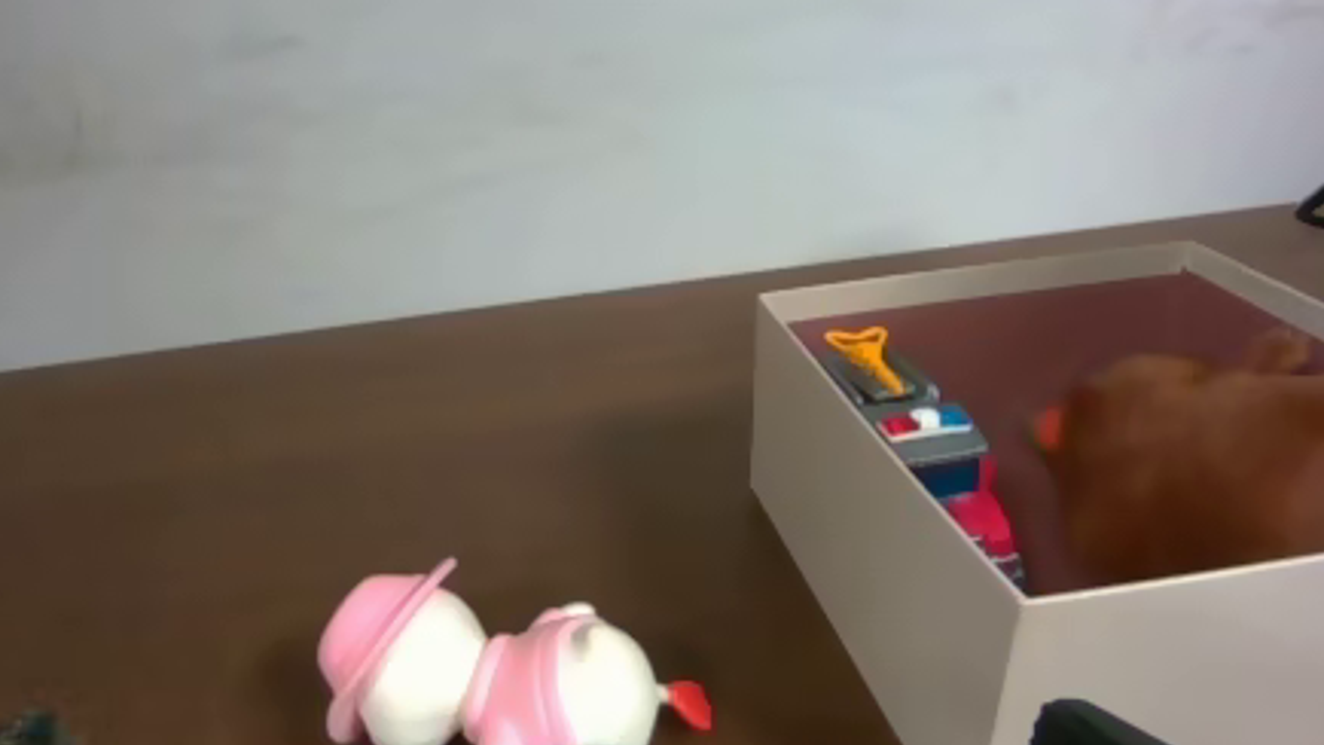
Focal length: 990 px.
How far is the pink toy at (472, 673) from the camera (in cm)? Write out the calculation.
Real size ≈ 10.4 cm
Edges: (323, 629), (651, 727)
Size in pixels = √((651 − 323)² + (727 − 629)²) = 342 px
Depth = focal length × real size ÷ size in pixels = 990 × 10.4 ÷ 342 = 30.1 cm
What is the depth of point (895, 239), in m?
0.67
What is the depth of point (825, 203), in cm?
64.8
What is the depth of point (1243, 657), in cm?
25.0
